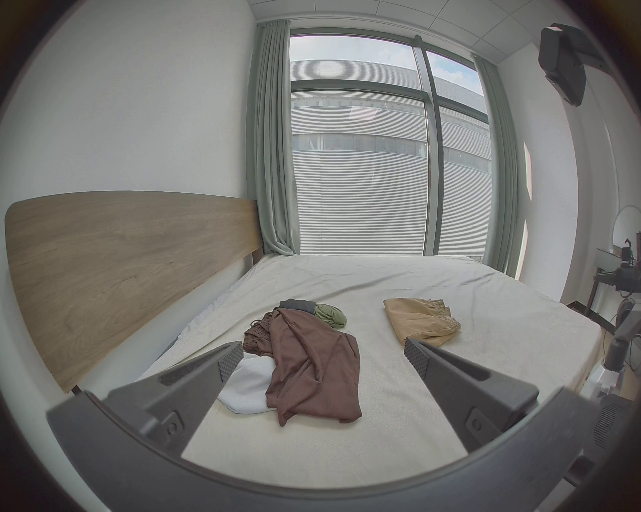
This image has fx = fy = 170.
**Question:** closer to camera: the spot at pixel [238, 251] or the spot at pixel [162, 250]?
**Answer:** The spot at pixel [162, 250]

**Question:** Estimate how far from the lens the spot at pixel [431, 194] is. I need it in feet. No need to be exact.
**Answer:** About 5 ft

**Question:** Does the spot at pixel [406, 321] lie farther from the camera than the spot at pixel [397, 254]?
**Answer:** No

